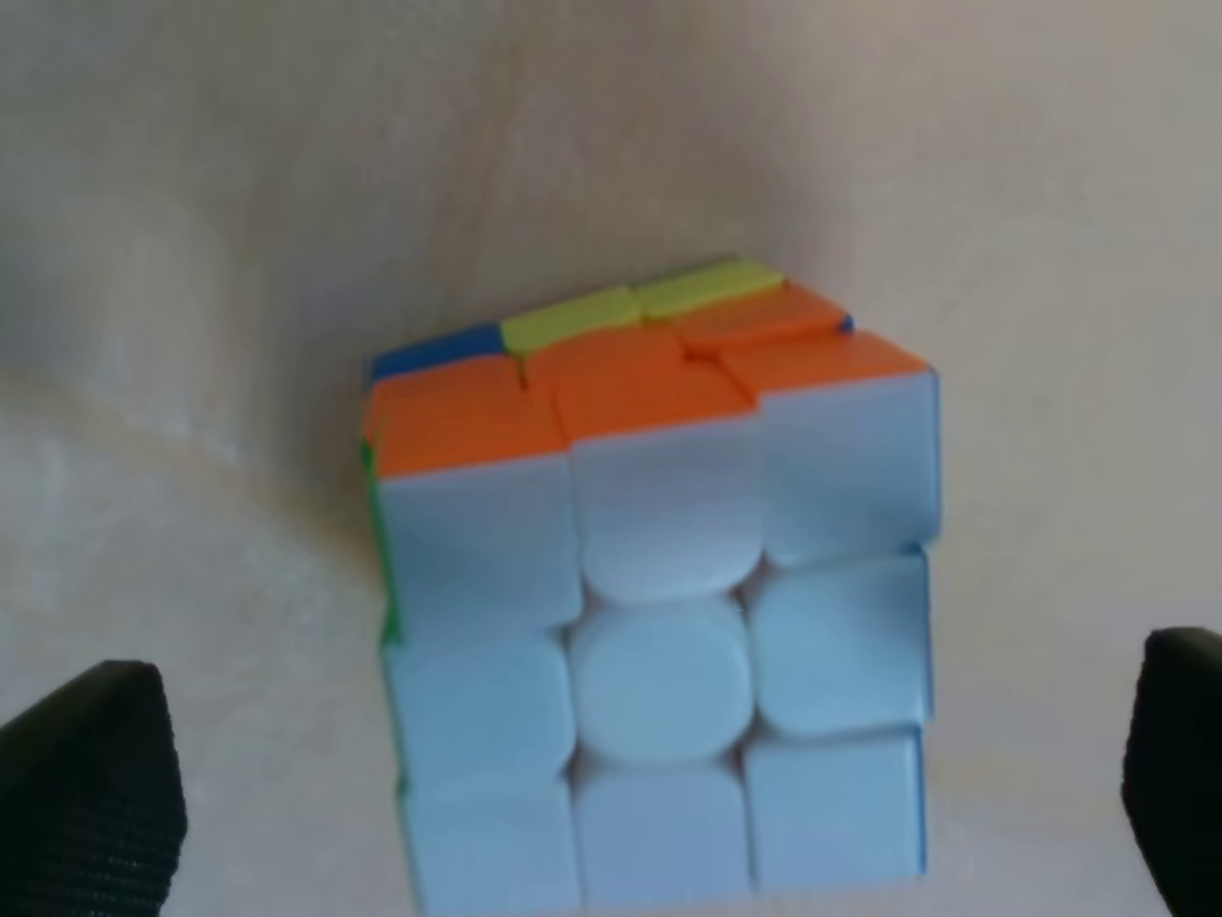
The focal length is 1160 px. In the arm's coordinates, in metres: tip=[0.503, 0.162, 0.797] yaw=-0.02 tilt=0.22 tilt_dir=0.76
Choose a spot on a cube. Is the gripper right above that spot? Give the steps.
Cube: at (659, 633)
Going straight down, the gripper lands at: (652, 731)
Gap right in the picture ≈ 0.000 m
Gap up in the picture ≈ 0.014 m
Picture right, in the arm's axes = (cos(yaw), sin(yaw)) = (cos(-0.02), sin(-0.02)) = (1.000, -0.020)
Picture up, in the arm's axes = (-sin(yaw), cos(yaw)) = (0.020, 1.000)
Move = gap right × picture right + gap up × picture up = 0.000 × (1.000, -0.020) + 0.014 × (0.020, 1.000) = (0.000, 0.014) m
New position = tip + move = (0.503, 0.162) + (0.000, 0.014) = (0.503, 0.176) m
Length of the move = √(0.000² + 0.014²) = 0.014 m
Lined up (within 0.02 m)? 0.014 < 0.02, so yes
